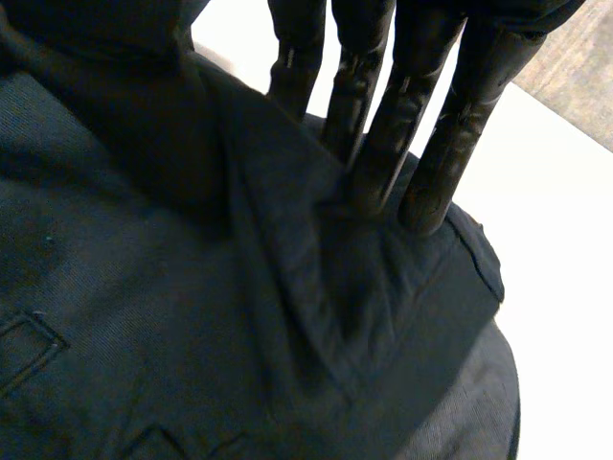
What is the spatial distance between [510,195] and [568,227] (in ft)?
0.183

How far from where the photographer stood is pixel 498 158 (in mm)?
369

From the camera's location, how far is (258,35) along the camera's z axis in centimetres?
38.8

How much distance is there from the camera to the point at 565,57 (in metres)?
0.525

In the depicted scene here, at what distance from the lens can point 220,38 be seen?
0.362 metres

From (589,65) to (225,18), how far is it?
48.3 cm

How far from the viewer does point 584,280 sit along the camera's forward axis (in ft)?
0.910

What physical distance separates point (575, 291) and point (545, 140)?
0.260 m

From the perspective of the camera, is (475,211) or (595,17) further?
(595,17)

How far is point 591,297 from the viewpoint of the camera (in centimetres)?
26.7

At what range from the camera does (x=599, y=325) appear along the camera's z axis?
0.249 meters

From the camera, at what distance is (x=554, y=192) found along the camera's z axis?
1.181ft

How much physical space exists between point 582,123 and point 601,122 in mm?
20

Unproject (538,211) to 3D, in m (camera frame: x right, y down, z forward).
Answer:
(0.204, -0.014, 0.325)

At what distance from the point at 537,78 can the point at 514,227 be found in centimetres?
39.0

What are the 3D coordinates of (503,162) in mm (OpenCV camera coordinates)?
(196, -63, 367)

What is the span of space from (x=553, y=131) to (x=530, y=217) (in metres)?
0.250

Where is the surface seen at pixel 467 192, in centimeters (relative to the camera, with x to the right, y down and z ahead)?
(13.5, -2.8, 30.7)

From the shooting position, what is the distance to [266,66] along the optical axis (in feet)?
1.164
